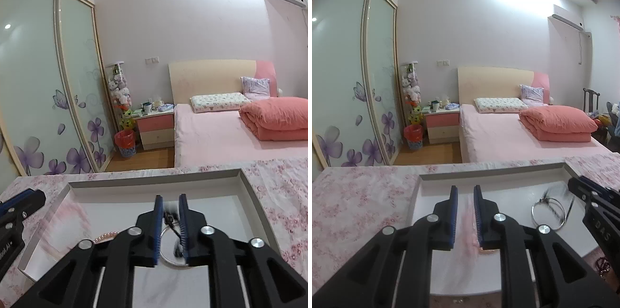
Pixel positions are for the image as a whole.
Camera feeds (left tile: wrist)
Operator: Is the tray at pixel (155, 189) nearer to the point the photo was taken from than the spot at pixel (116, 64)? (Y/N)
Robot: Y
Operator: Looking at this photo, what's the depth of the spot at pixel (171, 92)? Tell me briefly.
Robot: I'd estimate 6.6 ft.
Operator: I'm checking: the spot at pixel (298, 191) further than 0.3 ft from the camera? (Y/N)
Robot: Y
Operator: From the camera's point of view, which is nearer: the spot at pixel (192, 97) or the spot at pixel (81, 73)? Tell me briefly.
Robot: Should be the spot at pixel (81, 73).
